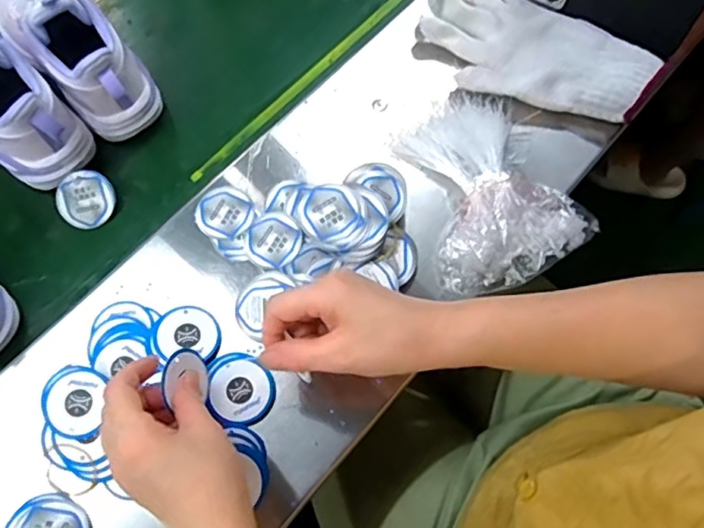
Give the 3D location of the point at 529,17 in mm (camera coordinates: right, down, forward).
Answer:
(169, -235, 550)

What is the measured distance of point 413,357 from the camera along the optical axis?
1.118 feet

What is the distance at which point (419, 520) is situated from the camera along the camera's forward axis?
0.503 m

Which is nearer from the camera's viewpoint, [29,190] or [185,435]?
[185,435]

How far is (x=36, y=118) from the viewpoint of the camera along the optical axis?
44.0cm

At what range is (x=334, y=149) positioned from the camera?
1.656 feet

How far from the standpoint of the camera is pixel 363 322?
33.9cm

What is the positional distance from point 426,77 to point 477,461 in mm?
364

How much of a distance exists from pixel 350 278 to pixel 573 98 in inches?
11.73

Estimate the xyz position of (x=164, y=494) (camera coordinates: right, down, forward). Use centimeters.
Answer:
(-10.7, 13.1, 32.3)

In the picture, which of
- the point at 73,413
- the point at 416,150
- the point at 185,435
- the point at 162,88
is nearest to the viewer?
the point at 185,435

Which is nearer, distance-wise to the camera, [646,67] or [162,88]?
[646,67]

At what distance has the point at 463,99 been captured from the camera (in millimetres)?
515

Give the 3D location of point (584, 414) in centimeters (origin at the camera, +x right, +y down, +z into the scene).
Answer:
(20.2, 13.1, 50.3)

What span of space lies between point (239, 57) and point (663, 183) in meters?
1.132

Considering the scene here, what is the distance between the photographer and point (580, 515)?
0.335 m

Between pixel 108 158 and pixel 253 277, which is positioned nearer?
pixel 253 277

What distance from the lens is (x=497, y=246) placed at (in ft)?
1.506

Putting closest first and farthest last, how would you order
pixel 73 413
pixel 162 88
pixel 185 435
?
1. pixel 185 435
2. pixel 73 413
3. pixel 162 88

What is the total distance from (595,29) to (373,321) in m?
0.381

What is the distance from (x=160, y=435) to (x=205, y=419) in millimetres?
33

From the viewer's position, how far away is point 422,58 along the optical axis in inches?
22.32

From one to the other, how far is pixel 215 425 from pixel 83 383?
130 millimetres
